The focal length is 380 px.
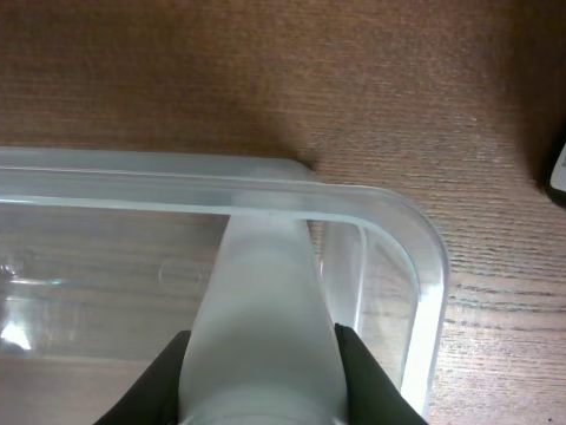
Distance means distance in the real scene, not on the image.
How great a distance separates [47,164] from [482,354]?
0.775 feet

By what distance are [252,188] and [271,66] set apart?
9.9 cm

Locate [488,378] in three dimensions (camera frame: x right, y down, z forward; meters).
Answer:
(0.109, 0.088, 0.214)

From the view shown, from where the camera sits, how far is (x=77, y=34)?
0.494ft

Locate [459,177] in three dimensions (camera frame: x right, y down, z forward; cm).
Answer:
(7.8, -1.6, 17.9)

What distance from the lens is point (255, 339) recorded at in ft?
0.24

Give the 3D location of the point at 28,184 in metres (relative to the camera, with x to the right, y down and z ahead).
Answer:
(-0.053, -0.006, 0.075)

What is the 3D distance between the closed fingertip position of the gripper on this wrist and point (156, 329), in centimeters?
11.8

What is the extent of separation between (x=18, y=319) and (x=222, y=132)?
0.15 metres

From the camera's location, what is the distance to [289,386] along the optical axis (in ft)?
0.22

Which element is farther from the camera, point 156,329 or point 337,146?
point 156,329

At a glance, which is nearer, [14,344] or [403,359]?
[403,359]

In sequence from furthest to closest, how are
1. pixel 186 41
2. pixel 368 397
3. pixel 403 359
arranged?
pixel 186 41
pixel 403 359
pixel 368 397

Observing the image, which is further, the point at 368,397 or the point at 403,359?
the point at 403,359

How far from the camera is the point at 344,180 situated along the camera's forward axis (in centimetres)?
17.6

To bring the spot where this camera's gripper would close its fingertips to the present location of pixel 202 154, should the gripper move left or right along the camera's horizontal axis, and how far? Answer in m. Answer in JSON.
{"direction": "left", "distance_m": 0.027}

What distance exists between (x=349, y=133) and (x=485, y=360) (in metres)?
0.14

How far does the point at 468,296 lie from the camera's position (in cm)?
19.9

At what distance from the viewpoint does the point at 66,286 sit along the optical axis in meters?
0.18

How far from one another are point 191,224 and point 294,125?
0.07 meters

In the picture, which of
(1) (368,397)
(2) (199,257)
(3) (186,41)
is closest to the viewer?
(1) (368,397)

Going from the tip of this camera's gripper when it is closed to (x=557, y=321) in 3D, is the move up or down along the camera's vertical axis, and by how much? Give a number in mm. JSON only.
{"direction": "down", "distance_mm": 20}

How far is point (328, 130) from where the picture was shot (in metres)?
0.17

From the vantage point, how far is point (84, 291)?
18.6 cm

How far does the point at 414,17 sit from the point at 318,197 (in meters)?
0.12

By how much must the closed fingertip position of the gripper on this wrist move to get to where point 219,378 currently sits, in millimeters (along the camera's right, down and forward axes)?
(-2, -4, -26)

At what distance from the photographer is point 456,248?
19.0 centimetres
